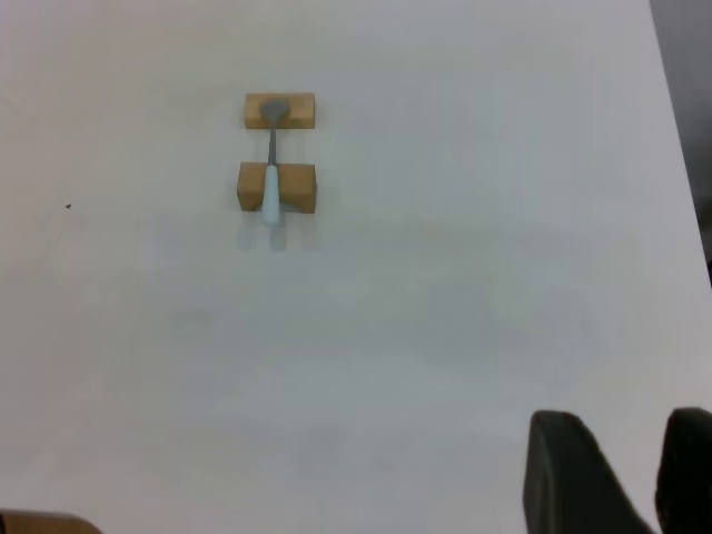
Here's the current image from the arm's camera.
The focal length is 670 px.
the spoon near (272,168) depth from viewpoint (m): 0.527
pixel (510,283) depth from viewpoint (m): 0.520
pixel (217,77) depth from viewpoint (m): 0.623
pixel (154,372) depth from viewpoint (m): 0.486
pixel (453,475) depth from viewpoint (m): 0.450
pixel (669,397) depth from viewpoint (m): 0.476
